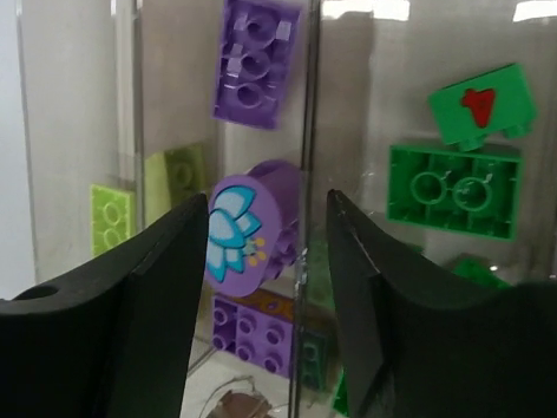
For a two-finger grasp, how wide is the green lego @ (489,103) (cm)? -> 1.9cm.
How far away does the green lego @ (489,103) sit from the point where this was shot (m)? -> 0.157m.
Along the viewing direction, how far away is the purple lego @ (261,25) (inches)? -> 8.0in.
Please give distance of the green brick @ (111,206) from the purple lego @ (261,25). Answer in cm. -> 14.3cm.
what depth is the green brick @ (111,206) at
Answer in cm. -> 27.0cm.
